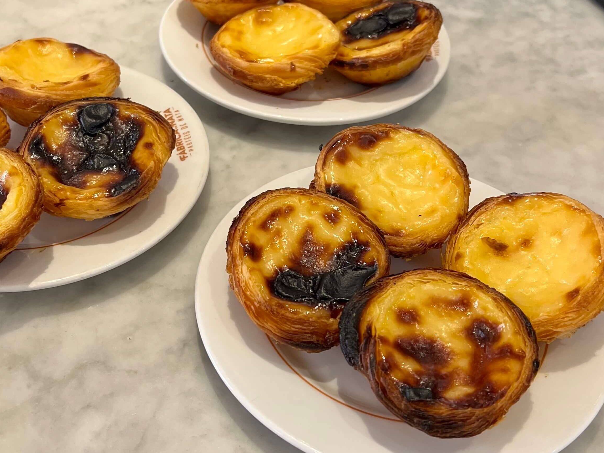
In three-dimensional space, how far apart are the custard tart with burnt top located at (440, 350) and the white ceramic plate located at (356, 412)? 4.7 centimetres
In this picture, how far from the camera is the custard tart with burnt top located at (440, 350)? 39.7 centimetres
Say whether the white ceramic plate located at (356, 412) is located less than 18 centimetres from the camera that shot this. nope
